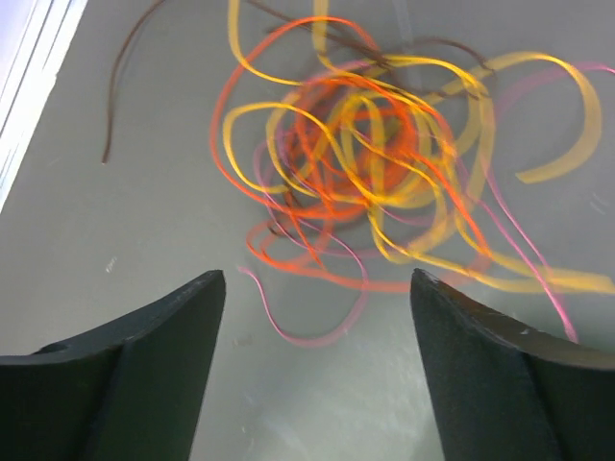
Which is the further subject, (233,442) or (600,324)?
(233,442)

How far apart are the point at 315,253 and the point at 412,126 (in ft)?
0.332

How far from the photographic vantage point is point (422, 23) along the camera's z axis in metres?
0.221

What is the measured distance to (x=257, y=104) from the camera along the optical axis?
0.240 m

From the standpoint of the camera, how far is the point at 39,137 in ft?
0.861

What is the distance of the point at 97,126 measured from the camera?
25.5cm

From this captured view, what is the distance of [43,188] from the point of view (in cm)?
26.8

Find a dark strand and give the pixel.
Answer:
(112, 86)

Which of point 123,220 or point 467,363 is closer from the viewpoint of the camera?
point 467,363

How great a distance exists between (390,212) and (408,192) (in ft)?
0.056

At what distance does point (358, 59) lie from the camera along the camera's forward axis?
22.8 centimetres

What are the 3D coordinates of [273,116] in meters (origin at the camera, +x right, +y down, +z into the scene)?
(-0.025, -0.073, 0.240)

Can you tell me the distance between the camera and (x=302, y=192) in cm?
24.5

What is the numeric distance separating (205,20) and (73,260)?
19.4 cm

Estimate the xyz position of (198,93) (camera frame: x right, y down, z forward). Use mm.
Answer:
(-74, -90, 243)

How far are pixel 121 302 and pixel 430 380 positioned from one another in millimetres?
237

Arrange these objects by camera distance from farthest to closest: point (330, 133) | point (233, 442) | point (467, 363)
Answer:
point (233, 442) → point (330, 133) → point (467, 363)

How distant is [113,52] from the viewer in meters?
0.246
